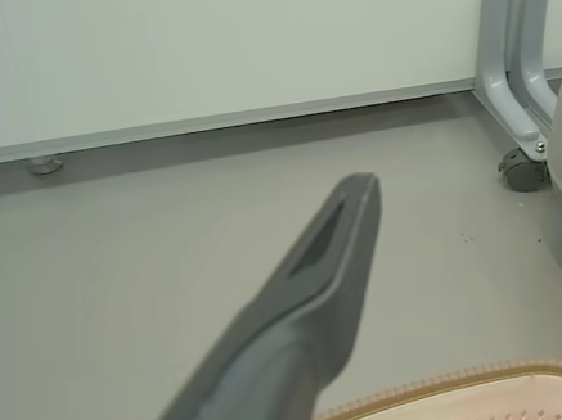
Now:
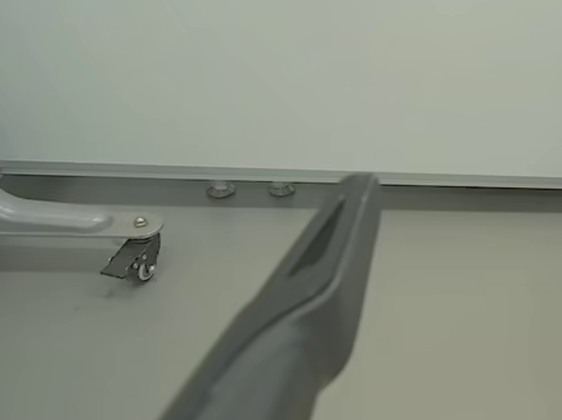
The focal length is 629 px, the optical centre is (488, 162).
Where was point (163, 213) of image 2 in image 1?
out of view
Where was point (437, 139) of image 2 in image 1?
[220, 72]
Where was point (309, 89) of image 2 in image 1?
[42, 39]
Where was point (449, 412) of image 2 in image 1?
hidden
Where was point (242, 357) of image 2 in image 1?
on the gripper
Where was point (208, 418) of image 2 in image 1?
on the gripper
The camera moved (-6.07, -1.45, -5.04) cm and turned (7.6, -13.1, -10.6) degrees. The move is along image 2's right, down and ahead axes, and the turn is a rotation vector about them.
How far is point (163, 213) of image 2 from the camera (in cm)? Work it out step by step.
Match in image 1: out of view, so can't triangulate
Depth by eye ~ 89.3 cm
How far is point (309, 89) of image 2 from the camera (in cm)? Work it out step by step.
Match in image 1: (42, 39)
Lens distortion: too large to triangulate
Depth by eye ~ 82.9 cm
